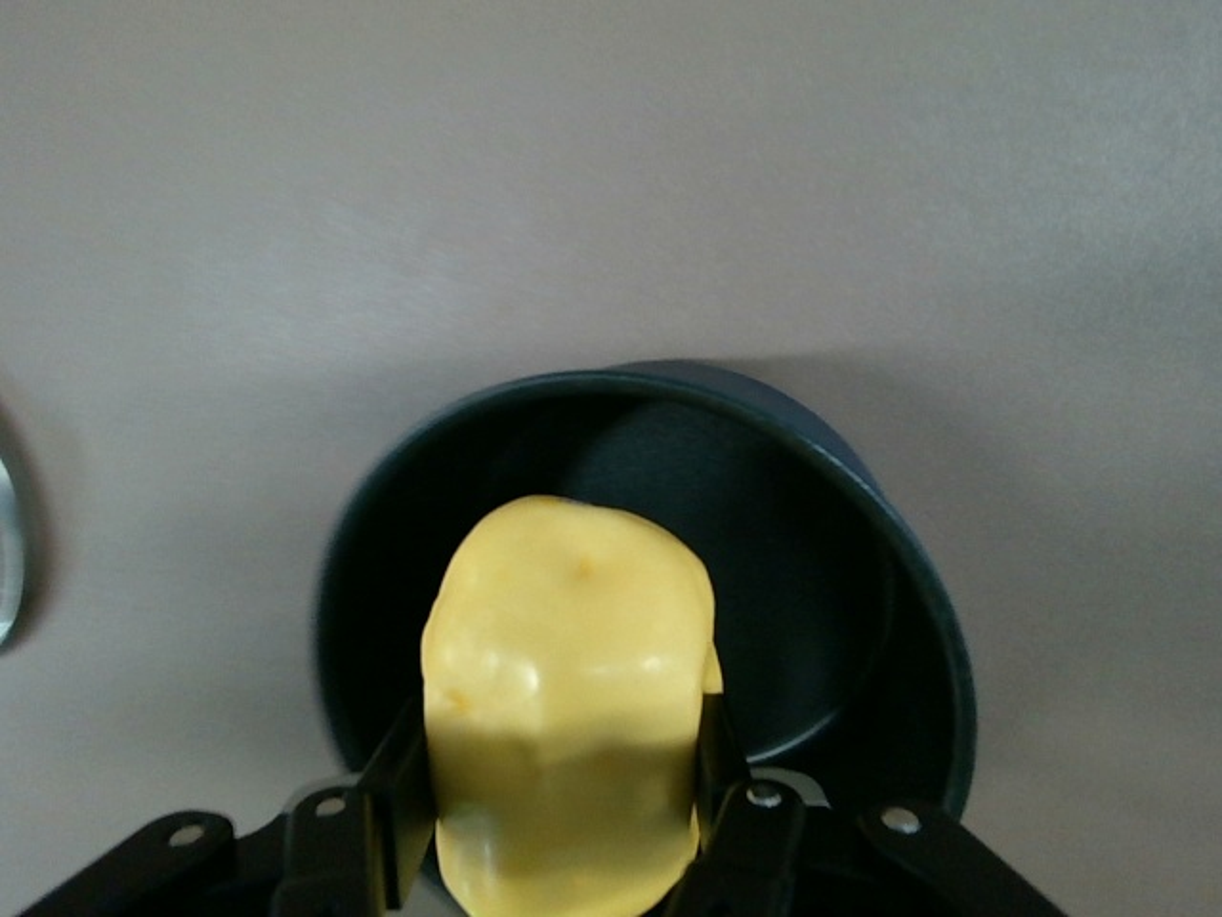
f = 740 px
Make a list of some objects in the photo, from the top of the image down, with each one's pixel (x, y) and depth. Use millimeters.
silver metal object: [12, 537], 339 mm
black pot: [842, 654], 247 mm

